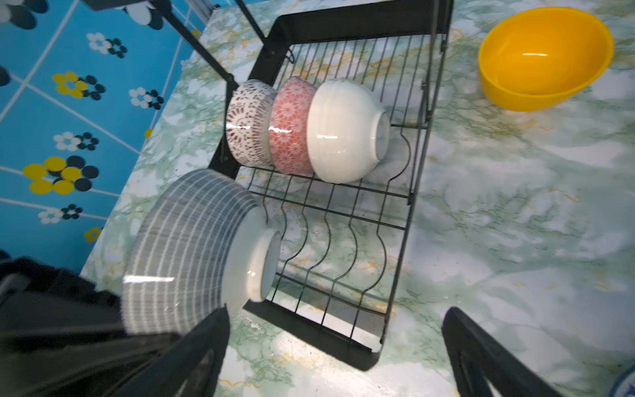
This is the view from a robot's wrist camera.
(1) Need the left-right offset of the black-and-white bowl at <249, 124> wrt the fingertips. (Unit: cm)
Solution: Left 10.2 centimetres.
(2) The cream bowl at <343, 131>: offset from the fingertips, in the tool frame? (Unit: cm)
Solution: Right 1.2 centimetres, up 4.1 centimetres and forward 16.4 centimetres.
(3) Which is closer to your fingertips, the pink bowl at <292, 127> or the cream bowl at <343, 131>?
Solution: The cream bowl.
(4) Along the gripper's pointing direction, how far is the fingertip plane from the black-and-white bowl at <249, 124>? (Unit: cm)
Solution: ~22.0 centimetres.
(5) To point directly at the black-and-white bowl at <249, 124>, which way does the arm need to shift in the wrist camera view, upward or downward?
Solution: Up.
